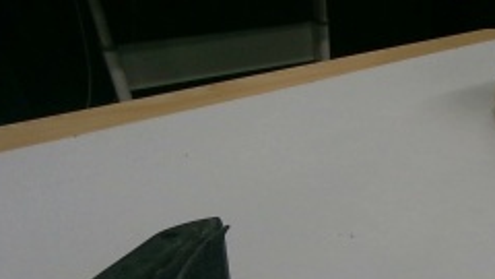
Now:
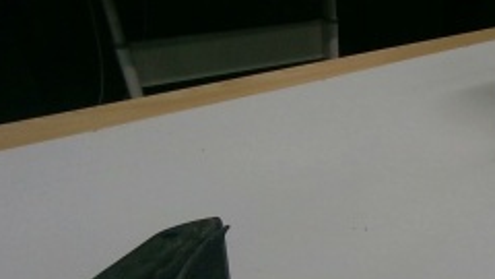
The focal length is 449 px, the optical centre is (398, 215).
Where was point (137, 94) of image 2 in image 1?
[125, 97]
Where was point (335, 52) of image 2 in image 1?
[326, 54]
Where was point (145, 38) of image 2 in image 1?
[133, 40]
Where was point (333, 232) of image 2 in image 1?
[318, 239]
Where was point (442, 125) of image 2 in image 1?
[431, 128]
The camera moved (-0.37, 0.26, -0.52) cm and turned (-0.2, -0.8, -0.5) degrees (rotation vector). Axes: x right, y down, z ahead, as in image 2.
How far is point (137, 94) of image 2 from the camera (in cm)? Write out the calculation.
Match in image 1: (125, 97)
Lens distortion: small
With the camera's turn undone = (125, 97) rotated by (0.2, 0.8, 0.5) degrees = (134, 94)
Disparity in x = 134 − 137 = -3 px, too small to triangulate
Depth by eye ≈ 148.2 cm
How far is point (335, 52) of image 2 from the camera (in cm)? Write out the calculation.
Match in image 1: (326, 54)
Lens distortion: small
With the camera's turn undone = (326, 54) rotated by (0.2, 0.8, 0.5) degrees = (334, 52)
Disparity in x = 334 − 335 = -1 px, too small to triangulate
Depth by eye ≈ 181.7 cm
